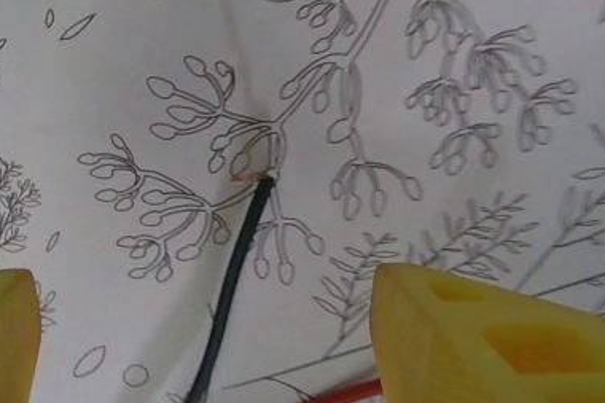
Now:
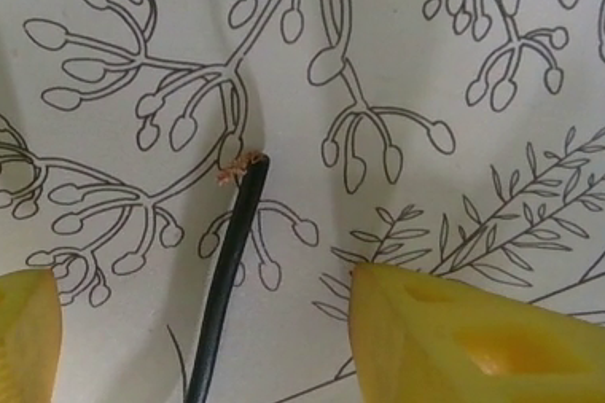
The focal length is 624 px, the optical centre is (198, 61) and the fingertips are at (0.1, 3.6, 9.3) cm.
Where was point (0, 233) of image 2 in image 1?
[103, 219]
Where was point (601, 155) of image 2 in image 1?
[519, 213]
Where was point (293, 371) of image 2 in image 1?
[292, 351]
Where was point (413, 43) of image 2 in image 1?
[397, 123]
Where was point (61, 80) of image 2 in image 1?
[164, 119]
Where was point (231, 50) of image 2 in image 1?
[279, 113]
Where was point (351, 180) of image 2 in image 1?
[349, 211]
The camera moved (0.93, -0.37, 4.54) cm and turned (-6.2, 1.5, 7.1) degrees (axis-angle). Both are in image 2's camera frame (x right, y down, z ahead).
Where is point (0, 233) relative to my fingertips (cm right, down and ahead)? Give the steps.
Same point in image 1: (103, 219)
Lens distortion: small
Without the rotation = (103, 219) rotated by (6.2, -1.5, -7.1) degrees = (104, 161)
Shift in x = 104 - 0 = 104 px
Pixels from centre = 104 - 198 = -94 px
Depth = (focal length * move right - pixels from centre * move ahead) / shift = (624 * 0.93 - (-94) * 4.54) / 104 = (580.32 - (-426.76)) / 104 = 1007.08 / 104 = 9.7 cm
Right of the camera = (x - centre x) * depth / focal length = (0 - 198) * 9.7 / 624 = -3.1 cm
Down from the camera = (y - centre y) * depth / focal length = (233 - 61) * 9.7 / 624 = 2.7 cm
Offset = (right, down, depth) - fingertips = (-3.1, 2.7, 9.7) - (0.1, 3.6, 9.3) = (-3.2, -0.9, 0.4) cm
Between the fingers? maybe
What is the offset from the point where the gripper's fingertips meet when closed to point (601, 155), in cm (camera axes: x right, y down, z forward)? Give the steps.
Same point in image 1: (519, 213)
Lens distortion: small
Without the rotation = (519, 213) rotated by (6.2, -1.5, -7.1) degrees = (505, 103)
Shift in x = 505 - 601 = -96 px
Pixels from centre = 505 - 198 = 307 px
Depth = (focal length * move right - pixels from centre * move ahead) / shift = (624 * 0.93 - 307 * 4.54) / (-96) = (580.32 - 1393.78) / (-96) = -813.46 / (-96) = 8.5 cm
Right of the camera = (x - centre x) * depth / focal length = (601 - 198) * 8.5 / 624 = 5.5 cm
Down from the camera = (y - centre y) * depth / focal length = (155 - 61) * 8.5 / 624 = 1.3 cm
Offset = (right, down, depth) - fingertips = (5.5, 1.3, 8.5) - (0.1, 3.6, 9.3) = (5.4, -2.3, -0.8) cm
Between the fingers? no
